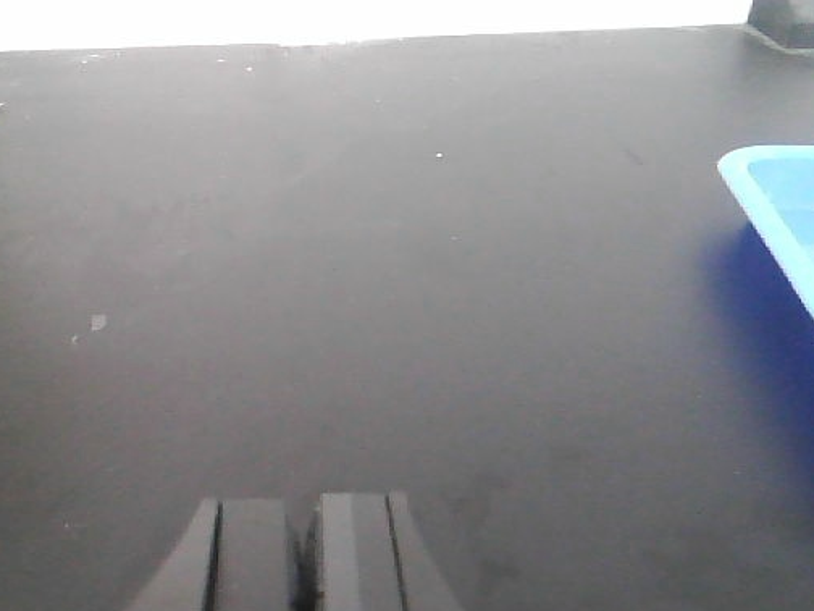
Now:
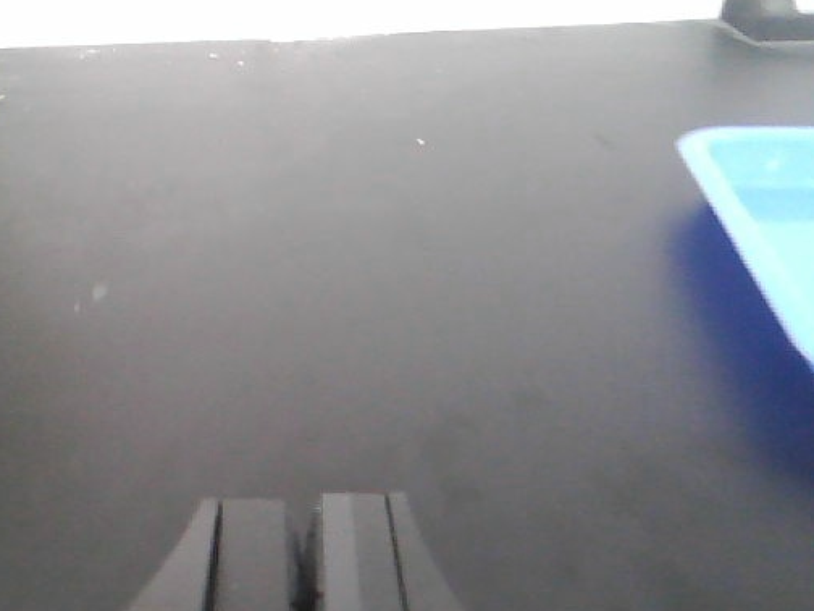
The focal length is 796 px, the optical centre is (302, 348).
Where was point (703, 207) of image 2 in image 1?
[746, 232]
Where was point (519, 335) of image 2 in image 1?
[551, 372]
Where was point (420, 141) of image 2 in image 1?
[439, 155]
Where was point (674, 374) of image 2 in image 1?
[722, 418]
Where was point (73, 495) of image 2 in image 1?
[69, 553]
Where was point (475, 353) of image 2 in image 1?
[504, 392]
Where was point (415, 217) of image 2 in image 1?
[435, 238]
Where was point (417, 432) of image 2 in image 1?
[444, 483]
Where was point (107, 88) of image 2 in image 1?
[110, 95]
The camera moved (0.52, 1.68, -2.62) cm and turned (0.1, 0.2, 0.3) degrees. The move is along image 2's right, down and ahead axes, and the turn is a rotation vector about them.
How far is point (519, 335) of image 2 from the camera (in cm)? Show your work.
Match in image 1: (551, 372)
Lens distortion: small
With the camera's turn undone = (551, 372) rotated by (-0.1, -0.2, -0.3) degrees = (548, 372)
Parallax in y = 372 − 335 = 37 px
Pixels from centre = 372 − 348 = 24 px
Depth = (focal length × move down − pixels from centre × move ahead) ÷ parallax = (796 × 1.68 − 24 × (-2.62)) ÷ 37 = (1337.28 − (-62.88)) ÷ 37 = 1400.16 ÷ 37 = 37.8 cm
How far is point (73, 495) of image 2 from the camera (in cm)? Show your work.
Match in image 1: (69, 553)
Lens distortion: small
With the camera's turn undone = (69, 553) rotated by (-0.1, -0.2, -0.3) degrees = (67, 556)
Parallax in y = 556 − 495 = 61 px
Pixels from centre = 556 − 348 = 208 px
Depth = (focal length × move down − pixels from centre × move ahead) ÷ parallax = (796 × 1.68 − 208 × (-2.62)) ÷ 61 = (1337.28 − (-544.96)) ÷ 61 = 1882.24 ÷ 61 = 30.9 cm
